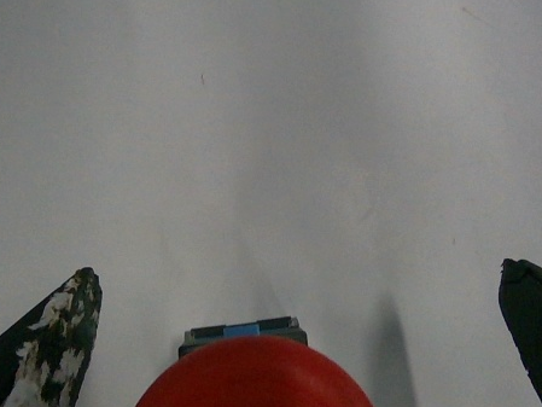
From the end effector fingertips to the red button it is 4 cm.
